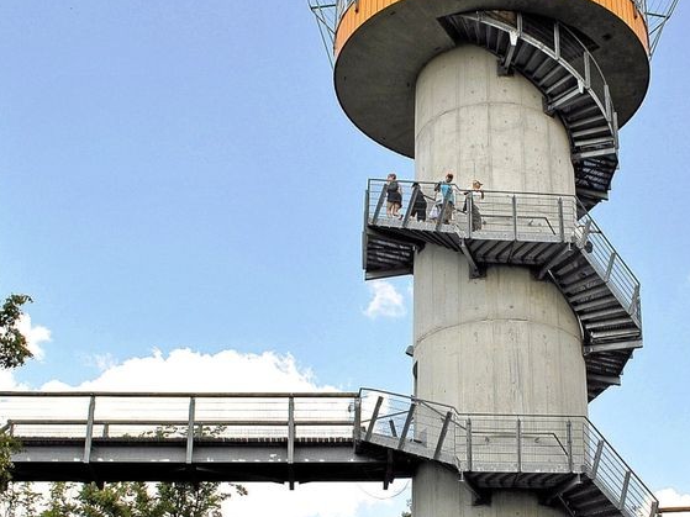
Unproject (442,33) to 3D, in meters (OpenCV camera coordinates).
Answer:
(2.10, -4.84, 26.93)

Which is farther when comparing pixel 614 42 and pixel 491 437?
pixel 614 42

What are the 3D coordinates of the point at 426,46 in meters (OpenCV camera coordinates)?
(1.78, -4.64, 27.37)

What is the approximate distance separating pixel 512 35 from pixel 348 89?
4.72m

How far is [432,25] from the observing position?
1053 inches

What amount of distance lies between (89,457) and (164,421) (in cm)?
155

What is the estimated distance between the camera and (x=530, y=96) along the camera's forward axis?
86.7ft

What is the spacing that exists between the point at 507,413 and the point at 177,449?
638 centimetres

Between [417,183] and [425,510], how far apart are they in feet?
20.7

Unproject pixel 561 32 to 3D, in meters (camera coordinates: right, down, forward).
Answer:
(4.66, -4.88, 26.80)

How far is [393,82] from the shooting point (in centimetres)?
2867

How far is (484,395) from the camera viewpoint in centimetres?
2354

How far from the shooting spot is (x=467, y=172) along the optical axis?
2565 cm

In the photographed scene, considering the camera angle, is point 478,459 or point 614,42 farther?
point 614,42

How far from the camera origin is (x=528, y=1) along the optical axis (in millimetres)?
25994

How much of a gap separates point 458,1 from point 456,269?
5651mm

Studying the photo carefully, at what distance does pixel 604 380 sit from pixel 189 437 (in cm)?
867

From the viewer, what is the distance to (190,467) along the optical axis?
2449 centimetres

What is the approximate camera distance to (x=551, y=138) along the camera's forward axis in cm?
2627

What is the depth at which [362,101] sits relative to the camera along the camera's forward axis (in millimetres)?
29540
